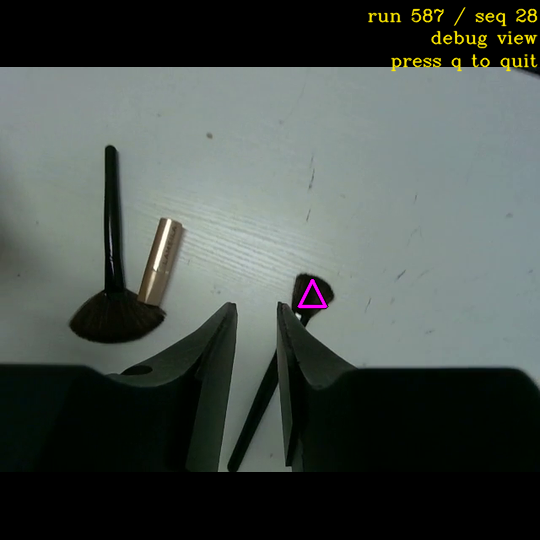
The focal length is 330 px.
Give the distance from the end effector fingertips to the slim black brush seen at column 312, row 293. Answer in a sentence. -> The separation between the fingertips and the slim black brush seen at column 312, row 293 measures 16.4 cm.
